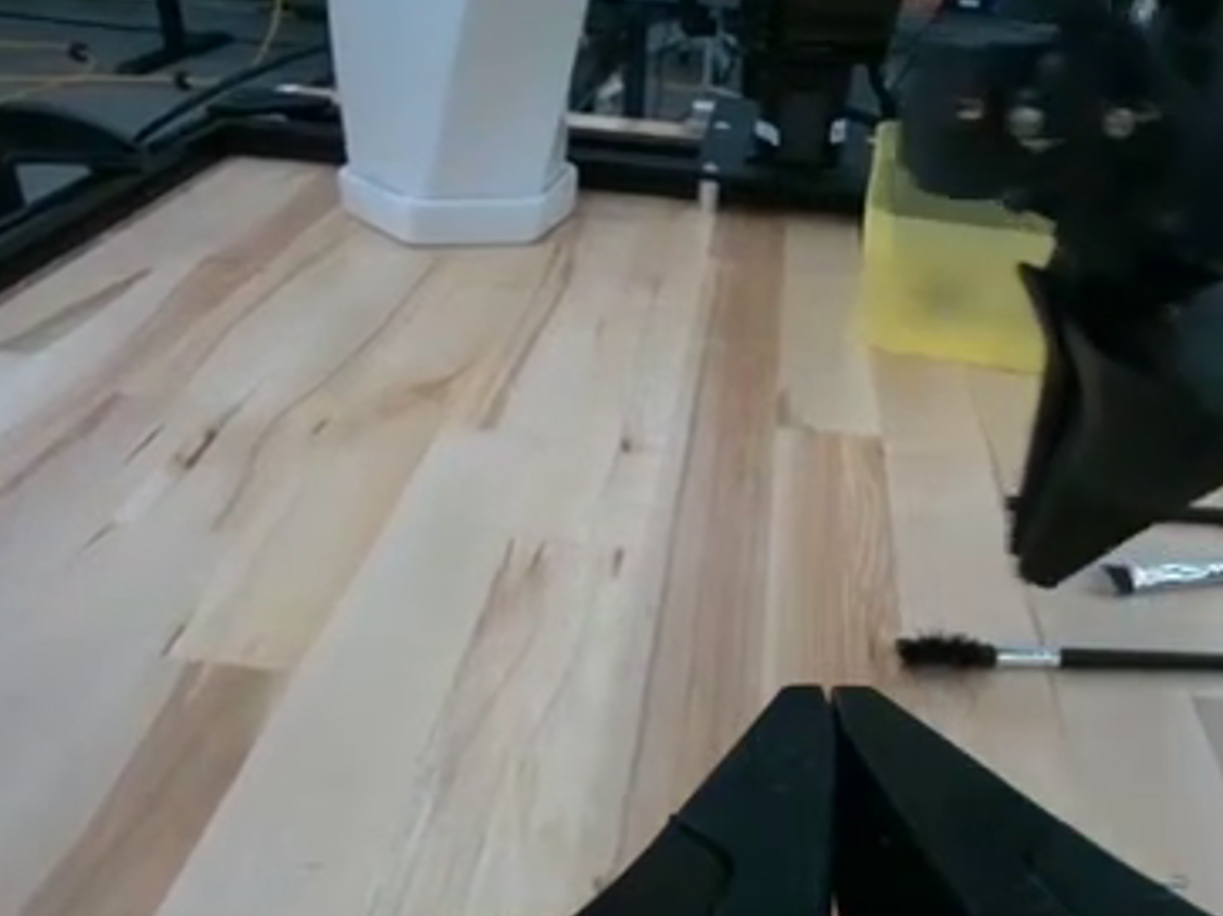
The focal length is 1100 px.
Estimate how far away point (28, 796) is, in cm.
26.6
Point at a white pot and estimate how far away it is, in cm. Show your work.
Location: (451, 35)
Edge pixels: (337, 83), (566, 99)
Span in the image = √((566 − 337)² + (99 − 83)²) = 230 px
Real span ≈ 11.8 cm
Depth = focal length × real span ÷ span in the image = 1100 × 11.8 ÷ 230 = 56.4 cm
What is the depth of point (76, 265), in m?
0.53
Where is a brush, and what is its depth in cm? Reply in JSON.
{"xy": [940, 654], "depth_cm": 33.9}
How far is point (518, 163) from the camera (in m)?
0.59
